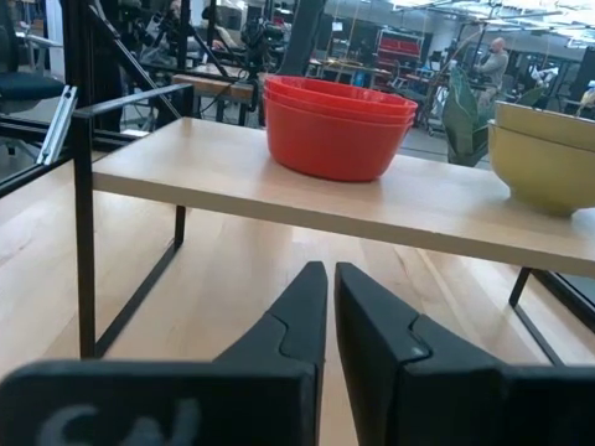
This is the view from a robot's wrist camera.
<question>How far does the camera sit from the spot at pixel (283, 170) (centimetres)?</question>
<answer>about 30.8 cm</answer>
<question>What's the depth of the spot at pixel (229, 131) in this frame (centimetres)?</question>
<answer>about 39.4 cm</answer>
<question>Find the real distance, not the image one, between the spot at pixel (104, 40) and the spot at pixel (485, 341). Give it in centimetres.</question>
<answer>about 73.7 cm</answer>
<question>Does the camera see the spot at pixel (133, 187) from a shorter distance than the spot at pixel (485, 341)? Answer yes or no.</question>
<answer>yes</answer>
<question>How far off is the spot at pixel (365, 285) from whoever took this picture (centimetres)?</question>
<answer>about 8.8 cm</answer>
